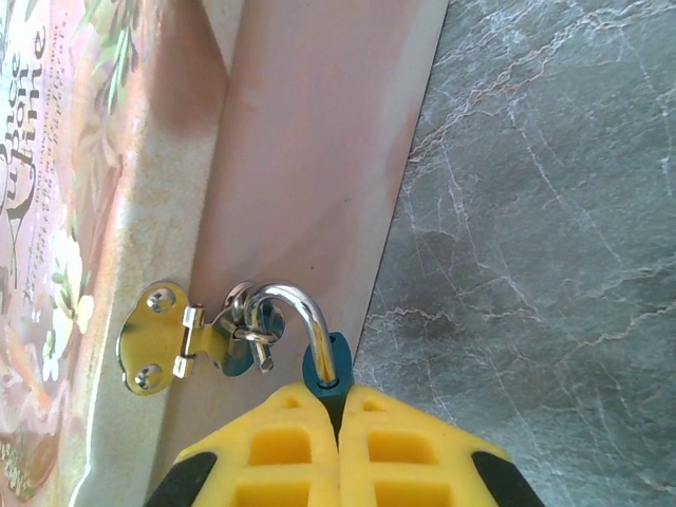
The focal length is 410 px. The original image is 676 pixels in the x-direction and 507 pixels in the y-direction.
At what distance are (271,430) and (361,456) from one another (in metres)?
0.02

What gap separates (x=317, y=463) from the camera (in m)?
0.06

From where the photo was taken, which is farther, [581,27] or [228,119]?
[581,27]

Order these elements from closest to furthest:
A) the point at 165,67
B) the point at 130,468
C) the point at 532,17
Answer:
the point at 165,67
the point at 130,468
the point at 532,17

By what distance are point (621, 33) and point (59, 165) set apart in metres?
0.14

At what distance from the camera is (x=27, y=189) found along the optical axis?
113 mm

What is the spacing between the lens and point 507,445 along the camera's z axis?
0.358 feet

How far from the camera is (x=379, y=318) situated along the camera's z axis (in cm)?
13.8

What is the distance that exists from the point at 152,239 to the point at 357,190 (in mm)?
59

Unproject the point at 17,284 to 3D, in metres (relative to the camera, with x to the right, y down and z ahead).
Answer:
(-0.091, 0.010, 0.114)

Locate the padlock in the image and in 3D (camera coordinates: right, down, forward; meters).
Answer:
(323, 365), at (-0.004, 0.024, 0.086)

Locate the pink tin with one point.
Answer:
(306, 137)

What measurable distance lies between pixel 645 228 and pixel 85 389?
0.12 m

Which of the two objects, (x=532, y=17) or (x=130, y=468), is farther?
(x=532, y=17)

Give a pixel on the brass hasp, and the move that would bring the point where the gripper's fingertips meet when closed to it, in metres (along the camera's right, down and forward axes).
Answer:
(156, 340), offset (-0.037, -0.017, -0.012)

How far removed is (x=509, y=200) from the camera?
11.4cm

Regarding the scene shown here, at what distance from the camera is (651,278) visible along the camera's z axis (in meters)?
0.09

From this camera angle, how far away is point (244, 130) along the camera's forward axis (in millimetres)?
84

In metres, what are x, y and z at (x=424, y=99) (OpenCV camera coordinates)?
(0.026, -0.049, 0.133)

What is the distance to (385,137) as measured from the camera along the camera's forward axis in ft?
0.40
